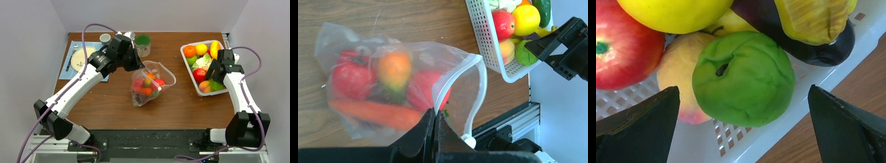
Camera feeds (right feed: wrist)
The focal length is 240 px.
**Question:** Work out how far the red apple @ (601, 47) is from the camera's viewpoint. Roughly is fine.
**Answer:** 0.15 m

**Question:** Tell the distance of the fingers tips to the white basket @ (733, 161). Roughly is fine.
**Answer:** 0.07 m

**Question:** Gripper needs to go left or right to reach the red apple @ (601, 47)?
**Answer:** left

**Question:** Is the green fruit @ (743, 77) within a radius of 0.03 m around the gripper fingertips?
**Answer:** yes

